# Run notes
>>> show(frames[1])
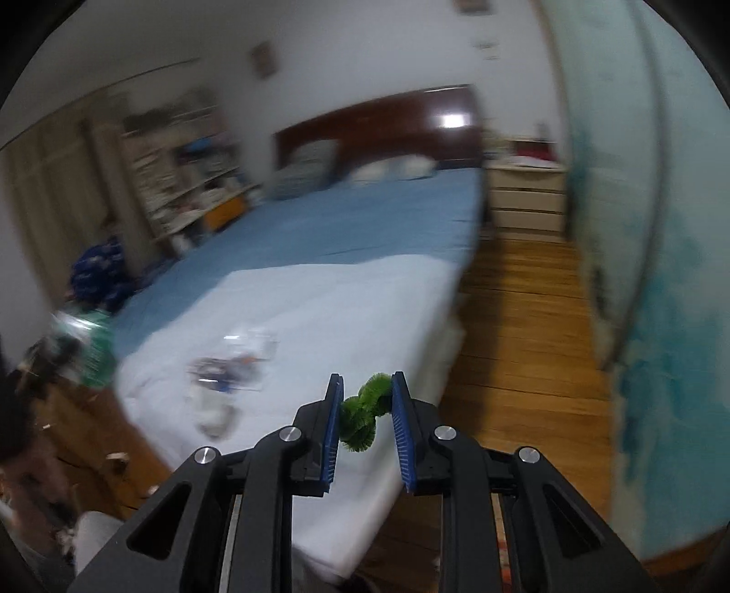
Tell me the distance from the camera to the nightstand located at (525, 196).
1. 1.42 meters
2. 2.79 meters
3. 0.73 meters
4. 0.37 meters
1
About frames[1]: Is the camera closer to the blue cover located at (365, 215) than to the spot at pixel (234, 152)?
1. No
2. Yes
2
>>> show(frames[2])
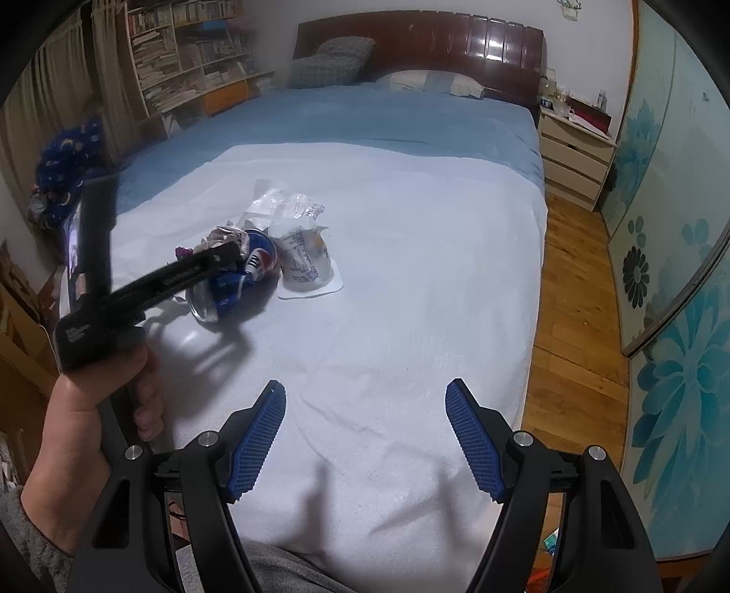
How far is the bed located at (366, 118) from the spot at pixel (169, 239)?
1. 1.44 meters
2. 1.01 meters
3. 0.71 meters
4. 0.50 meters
3
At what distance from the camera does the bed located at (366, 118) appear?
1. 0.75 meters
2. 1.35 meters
1
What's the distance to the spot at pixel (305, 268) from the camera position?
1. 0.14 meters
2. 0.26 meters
2
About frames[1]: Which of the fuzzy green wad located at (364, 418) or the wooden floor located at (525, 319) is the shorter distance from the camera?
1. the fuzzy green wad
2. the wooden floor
1
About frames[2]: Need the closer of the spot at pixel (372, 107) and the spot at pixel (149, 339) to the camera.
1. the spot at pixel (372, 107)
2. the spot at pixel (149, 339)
2
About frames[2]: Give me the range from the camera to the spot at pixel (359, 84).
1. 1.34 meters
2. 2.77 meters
1
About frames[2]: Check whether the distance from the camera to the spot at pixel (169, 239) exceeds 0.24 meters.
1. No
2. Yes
2
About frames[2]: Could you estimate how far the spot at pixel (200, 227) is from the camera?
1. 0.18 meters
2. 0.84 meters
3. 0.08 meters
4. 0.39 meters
4
